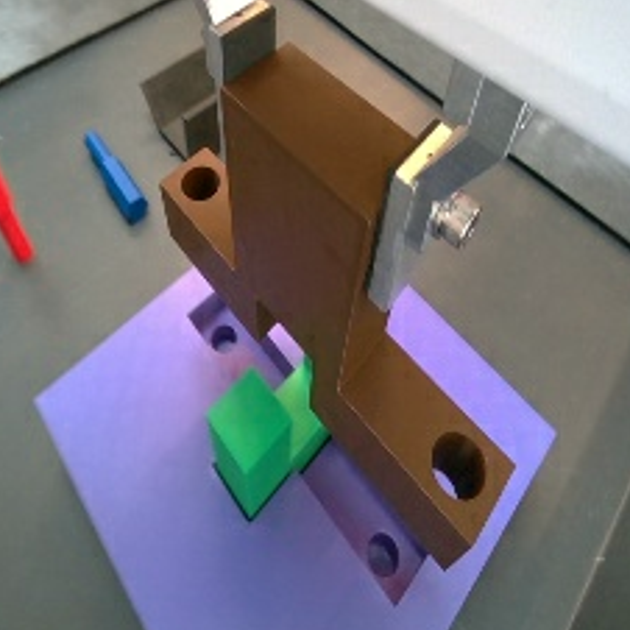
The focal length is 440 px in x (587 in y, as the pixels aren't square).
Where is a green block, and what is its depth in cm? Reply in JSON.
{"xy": [249, 427], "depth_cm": 20.6}
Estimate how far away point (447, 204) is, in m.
0.116
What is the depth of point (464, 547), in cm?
16.3
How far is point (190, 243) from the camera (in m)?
0.245
